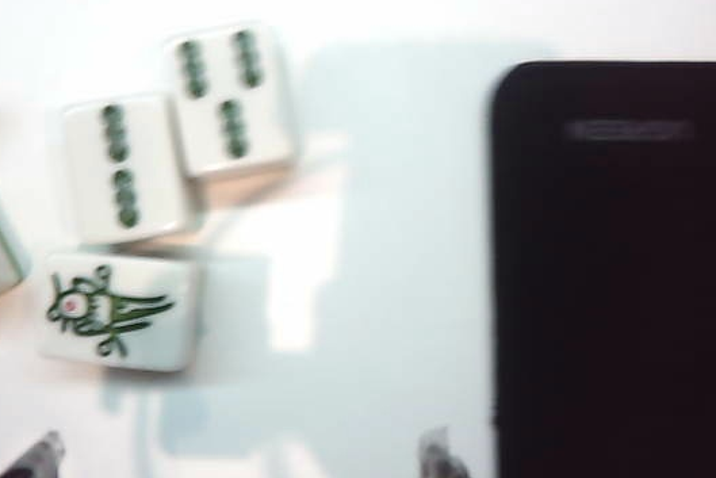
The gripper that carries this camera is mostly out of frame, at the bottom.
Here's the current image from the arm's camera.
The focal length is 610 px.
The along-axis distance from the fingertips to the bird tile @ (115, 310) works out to 8cm.
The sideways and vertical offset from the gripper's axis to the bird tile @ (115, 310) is 4cm to the left and 3cm down.
